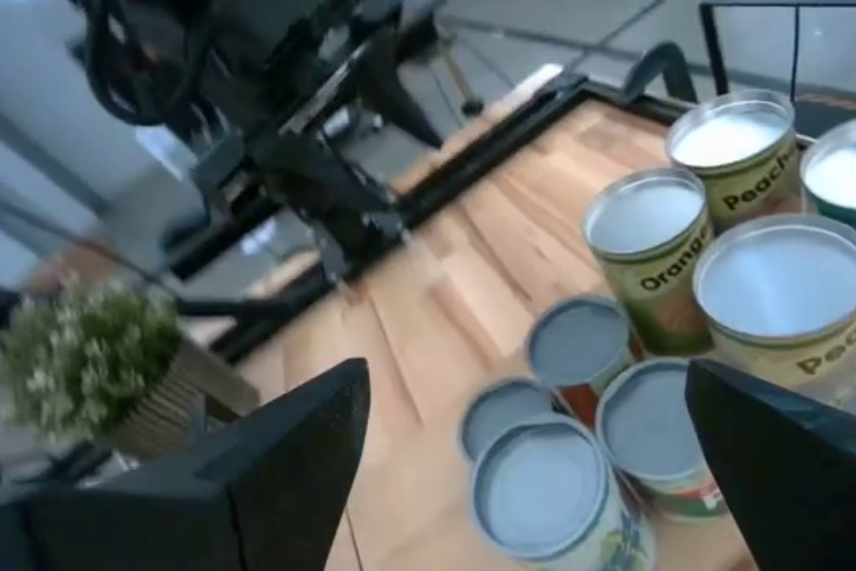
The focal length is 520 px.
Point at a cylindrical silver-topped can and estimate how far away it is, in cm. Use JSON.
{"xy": [557, 517], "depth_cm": 21.4}
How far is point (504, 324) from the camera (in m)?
0.490
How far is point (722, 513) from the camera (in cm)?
25.4
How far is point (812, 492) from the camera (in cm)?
7.2
